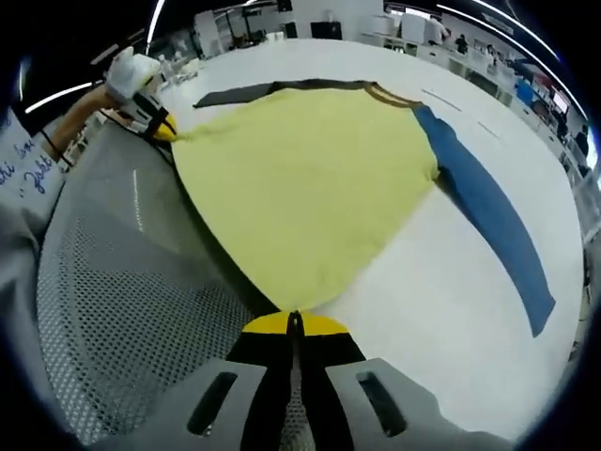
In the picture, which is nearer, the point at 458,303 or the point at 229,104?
the point at 458,303

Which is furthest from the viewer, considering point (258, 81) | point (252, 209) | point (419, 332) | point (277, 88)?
point (258, 81)

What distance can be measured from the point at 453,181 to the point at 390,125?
139mm

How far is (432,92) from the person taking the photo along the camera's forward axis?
0.35 metres

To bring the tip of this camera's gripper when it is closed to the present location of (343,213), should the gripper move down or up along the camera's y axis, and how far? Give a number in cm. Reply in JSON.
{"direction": "up", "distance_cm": 6.7}

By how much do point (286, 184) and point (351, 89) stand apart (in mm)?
303

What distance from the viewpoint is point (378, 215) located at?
0.614 ft

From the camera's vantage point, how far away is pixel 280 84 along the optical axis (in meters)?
0.34

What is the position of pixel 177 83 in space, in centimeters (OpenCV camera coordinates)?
(-65.8, -78.4, 72.8)

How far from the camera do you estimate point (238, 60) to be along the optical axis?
0.73 meters

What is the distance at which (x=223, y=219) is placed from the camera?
206mm

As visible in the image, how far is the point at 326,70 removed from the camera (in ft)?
1.45

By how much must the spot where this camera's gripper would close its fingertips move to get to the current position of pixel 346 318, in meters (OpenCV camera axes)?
(0.030, 0.021, 0.019)

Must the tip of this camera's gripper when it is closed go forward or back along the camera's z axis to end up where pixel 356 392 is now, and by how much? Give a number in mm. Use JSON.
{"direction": "back", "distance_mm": 83}

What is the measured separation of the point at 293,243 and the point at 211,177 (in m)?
0.15

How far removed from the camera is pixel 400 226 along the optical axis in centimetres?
17.9

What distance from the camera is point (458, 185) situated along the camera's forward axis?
7.24 inches

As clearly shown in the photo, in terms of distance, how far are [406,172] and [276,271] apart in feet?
0.62

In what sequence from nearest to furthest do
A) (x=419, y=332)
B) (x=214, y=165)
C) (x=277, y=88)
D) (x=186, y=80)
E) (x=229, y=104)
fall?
(x=419, y=332) < (x=214, y=165) < (x=277, y=88) < (x=229, y=104) < (x=186, y=80)

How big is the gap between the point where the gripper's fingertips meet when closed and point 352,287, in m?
0.05

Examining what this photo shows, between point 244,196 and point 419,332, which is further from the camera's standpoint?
point 244,196

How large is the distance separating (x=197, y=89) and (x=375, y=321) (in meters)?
0.82

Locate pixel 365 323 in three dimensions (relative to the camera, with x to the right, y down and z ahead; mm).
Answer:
(56, 80, 142)

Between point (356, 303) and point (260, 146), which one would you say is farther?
point (260, 146)

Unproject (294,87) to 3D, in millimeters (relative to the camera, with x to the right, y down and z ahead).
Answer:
(-5, -299, 356)

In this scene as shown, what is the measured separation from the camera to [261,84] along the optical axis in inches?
16.79

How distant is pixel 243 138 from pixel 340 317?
0.28 m
